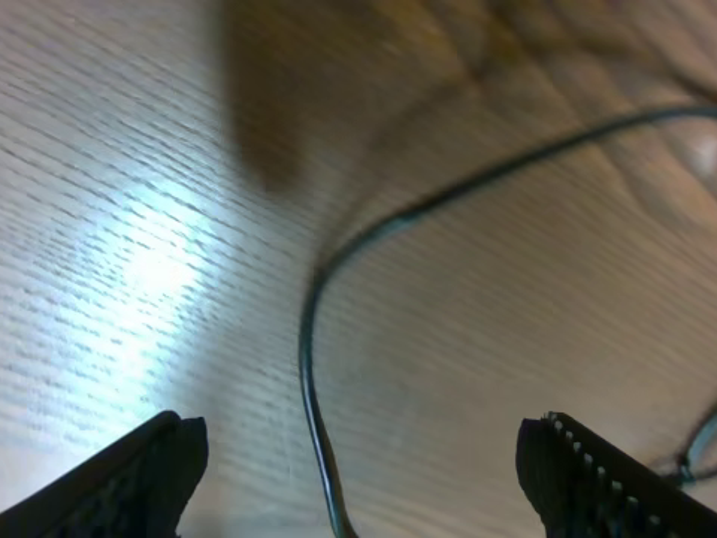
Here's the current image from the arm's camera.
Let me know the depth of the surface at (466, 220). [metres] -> 0.169
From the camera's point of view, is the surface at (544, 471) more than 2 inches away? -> yes
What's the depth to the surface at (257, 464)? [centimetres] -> 20.1
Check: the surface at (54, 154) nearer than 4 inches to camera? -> no
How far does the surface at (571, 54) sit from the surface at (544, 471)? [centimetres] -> 12.5
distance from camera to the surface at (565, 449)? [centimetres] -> 8.3
